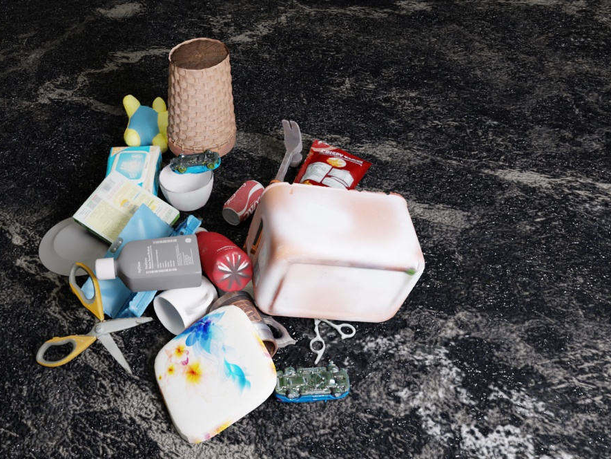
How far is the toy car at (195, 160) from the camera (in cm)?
130.6
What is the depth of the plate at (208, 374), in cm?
99.2
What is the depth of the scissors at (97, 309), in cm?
106.9
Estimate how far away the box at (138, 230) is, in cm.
114.5
